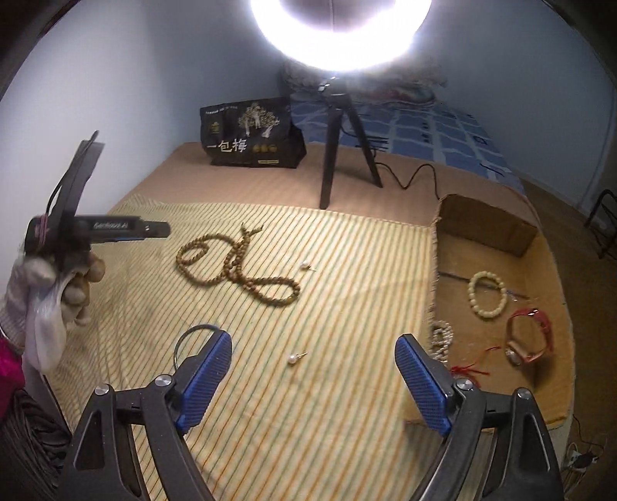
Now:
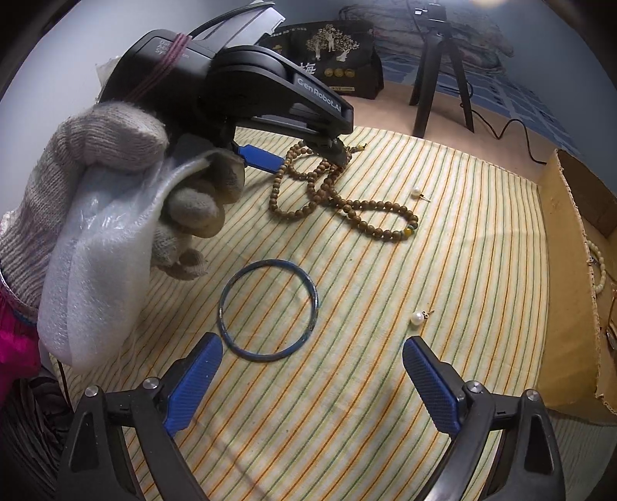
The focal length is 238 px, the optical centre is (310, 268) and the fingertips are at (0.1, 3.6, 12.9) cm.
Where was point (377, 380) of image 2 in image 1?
[268, 398]
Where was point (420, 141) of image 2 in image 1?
[320, 213]
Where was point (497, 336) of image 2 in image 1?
[361, 367]
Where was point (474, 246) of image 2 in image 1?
[345, 303]
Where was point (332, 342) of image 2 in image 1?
[240, 375]
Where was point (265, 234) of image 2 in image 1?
[200, 307]
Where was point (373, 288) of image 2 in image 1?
[265, 340]
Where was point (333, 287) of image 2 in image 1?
[241, 340]
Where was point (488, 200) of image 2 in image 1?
[371, 258]
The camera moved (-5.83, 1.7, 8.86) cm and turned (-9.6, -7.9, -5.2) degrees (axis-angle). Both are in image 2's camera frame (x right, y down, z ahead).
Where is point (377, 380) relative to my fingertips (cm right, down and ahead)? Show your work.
Same point in image 1: (268, 398)
Lens distortion: too large to triangulate
Estimated depth ≈ 12.2 cm
Right of the camera ≈ 3.9 cm
Down from the camera ≈ 6.5 cm
Offset = (right, down, depth) - fingertips = (3.9, 6.5, 12.2) - (0.1, 3.6, 12.9) = (3.8, 2.9, -0.7) cm
If I closed now, would that point be between the fingertips? no
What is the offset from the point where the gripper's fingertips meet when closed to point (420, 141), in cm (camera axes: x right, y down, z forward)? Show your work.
Same point in image 1: (320, 213)
Lens distortion: too large to triangulate
Estimated depth ≈ 23.0 cm
Right of the camera ≈ 13.0 cm
Down from the camera ≈ -14.9 cm
Offset = (right, down, depth) - fingertips = (13.0, -14.9, 23.0) - (0.1, 3.6, 12.9) = (12.9, -18.5, 10.1) cm
If I closed now, would that point be between the fingertips? no
